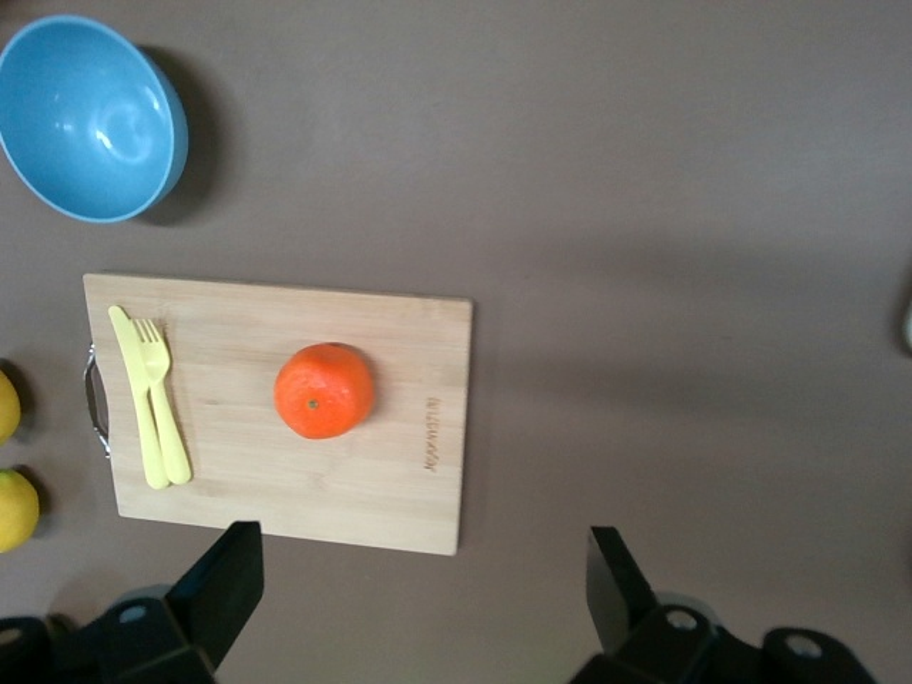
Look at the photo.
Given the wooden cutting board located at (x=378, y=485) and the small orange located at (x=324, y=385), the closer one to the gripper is the small orange.
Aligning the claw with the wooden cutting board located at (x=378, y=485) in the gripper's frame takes 6.4 cm left and 8.9 cm down.
